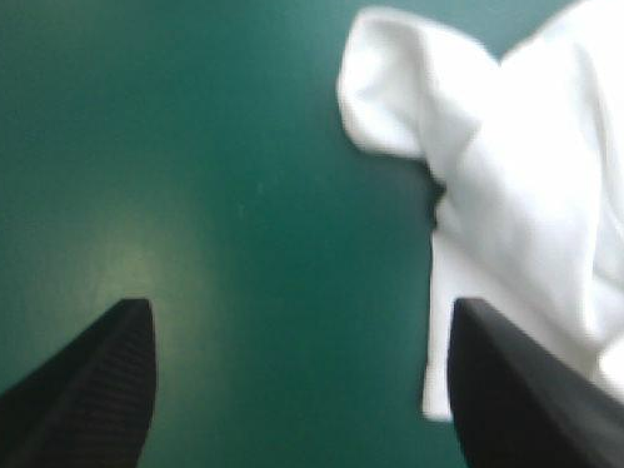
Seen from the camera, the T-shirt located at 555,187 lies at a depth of 23.5 cm.
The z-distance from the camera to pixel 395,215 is 25.6 cm.
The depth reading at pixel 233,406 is 27.1 cm.
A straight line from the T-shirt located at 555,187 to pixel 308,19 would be 11.8 cm long.
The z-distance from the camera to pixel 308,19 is 25.1 cm.
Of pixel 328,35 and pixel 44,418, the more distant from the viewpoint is pixel 328,35.
